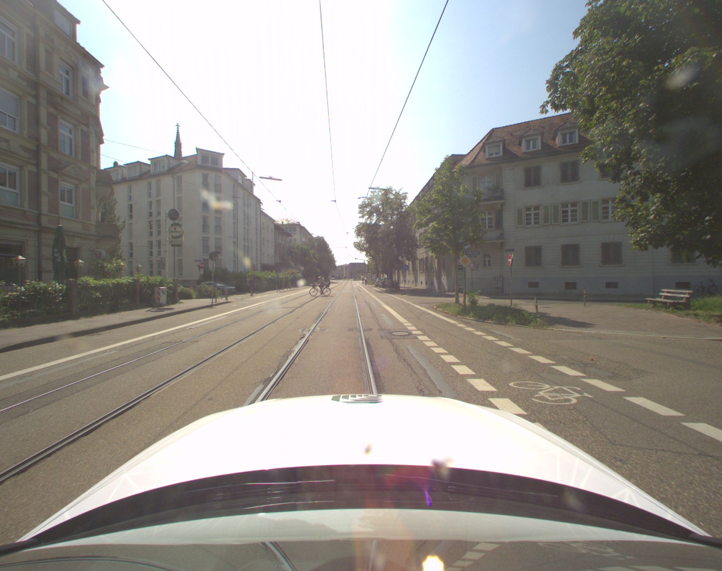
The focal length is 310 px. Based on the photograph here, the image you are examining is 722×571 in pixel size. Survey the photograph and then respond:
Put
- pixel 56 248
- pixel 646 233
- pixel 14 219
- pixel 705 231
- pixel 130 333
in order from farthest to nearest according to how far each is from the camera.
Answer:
pixel 56 248, pixel 14 219, pixel 646 233, pixel 705 231, pixel 130 333

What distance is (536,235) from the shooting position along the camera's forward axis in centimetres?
2554

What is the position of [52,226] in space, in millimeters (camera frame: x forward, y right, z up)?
(16545, -17174, 3248)

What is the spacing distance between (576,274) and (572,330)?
18692mm

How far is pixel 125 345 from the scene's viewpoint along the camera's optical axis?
23.8 ft

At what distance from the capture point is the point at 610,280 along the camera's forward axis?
23.6 meters

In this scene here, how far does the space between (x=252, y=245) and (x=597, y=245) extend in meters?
45.8

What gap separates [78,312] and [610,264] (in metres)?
32.2

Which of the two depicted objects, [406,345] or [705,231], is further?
[705,231]

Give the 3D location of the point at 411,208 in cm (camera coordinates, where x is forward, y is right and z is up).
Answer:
(1599, 259, 397)

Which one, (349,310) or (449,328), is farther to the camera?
(349,310)

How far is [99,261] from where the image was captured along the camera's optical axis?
18.1 meters

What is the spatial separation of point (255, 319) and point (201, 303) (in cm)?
910

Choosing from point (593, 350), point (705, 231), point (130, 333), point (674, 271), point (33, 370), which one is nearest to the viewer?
point (33, 370)

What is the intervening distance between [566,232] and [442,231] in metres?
15.9

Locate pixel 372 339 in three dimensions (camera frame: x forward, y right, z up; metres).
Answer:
(7.75, 0.28, -1.32)

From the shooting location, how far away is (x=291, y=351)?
21.7 feet

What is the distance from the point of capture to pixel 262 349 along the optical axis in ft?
21.7

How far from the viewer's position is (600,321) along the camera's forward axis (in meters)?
10.5

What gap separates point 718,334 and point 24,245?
2775 centimetres

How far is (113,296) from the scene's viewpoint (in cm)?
1396

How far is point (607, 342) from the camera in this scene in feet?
24.5
